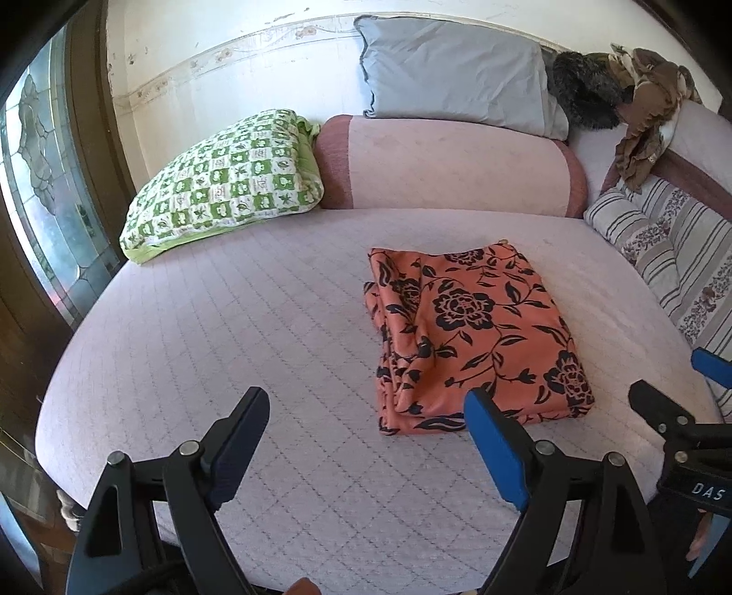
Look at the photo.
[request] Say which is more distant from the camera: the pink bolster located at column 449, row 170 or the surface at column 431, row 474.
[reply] The pink bolster located at column 449, row 170.
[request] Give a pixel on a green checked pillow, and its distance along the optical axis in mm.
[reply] column 224, row 183, 450 mm
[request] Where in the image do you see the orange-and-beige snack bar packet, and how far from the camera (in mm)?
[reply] This photo doesn't show any orange-and-beige snack bar packet.
